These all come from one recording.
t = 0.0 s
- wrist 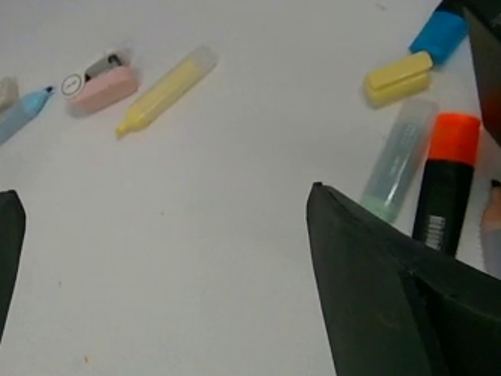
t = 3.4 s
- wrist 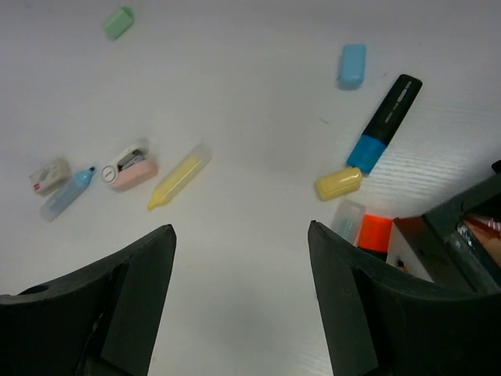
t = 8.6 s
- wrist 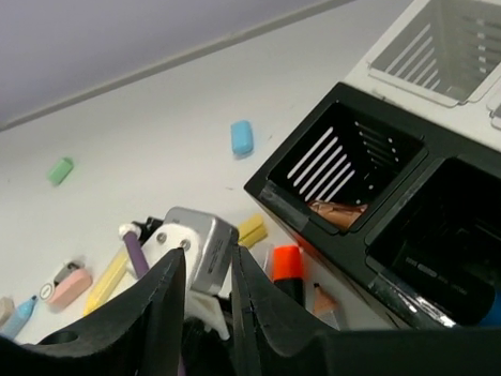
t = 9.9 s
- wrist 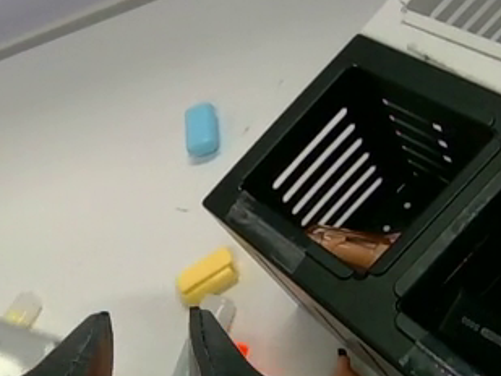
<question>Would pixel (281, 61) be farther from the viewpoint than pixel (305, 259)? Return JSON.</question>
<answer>{"estimate": true}</answer>
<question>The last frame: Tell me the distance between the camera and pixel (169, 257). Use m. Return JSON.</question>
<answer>{"estimate_m": 0.451}</answer>
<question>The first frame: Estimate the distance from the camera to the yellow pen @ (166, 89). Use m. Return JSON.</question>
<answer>{"estimate_m": 0.477}</answer>
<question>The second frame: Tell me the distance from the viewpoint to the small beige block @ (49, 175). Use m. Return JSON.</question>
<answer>{"estimate_m": 0.422}</answer>
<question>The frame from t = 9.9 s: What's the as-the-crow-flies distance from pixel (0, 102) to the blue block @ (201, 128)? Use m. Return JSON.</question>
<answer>{"estimate_m": 0.280}</answer>
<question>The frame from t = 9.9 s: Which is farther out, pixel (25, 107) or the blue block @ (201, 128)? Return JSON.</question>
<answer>{"estimate": "pixel (25, 107)"}</answer>
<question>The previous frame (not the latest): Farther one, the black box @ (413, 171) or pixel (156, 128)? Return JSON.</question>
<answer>{"estimate": "pixel (156, 128)"}</answer>
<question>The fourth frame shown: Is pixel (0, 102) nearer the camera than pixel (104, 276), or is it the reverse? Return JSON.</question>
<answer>{"estimate": "pixel (104, 276)"}</answer>
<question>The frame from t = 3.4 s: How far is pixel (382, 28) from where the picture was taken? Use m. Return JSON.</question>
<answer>{"estimate_m": 0.327}</answer>
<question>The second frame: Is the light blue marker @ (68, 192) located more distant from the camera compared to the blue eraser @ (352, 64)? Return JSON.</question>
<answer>{"estimate": true}</answer>
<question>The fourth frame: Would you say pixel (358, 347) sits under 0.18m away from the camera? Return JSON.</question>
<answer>{"estimate": false}</answer>
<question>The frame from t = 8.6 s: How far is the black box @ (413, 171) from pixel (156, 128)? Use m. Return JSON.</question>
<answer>{"estimate_m": 0.422}</answer>
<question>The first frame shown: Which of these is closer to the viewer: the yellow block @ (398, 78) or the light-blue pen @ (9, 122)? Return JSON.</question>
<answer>{"estimate": "yellow block"}</answer>
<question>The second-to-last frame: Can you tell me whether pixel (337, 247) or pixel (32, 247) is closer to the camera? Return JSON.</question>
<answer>{"estimate": "pixel (337, 247)"}</answer>
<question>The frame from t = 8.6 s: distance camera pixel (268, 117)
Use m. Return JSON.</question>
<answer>{"estimate_m": 0.513}</answer>
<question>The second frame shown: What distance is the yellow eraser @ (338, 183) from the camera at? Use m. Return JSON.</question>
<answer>{"estimate_m": 0.304}</answer>
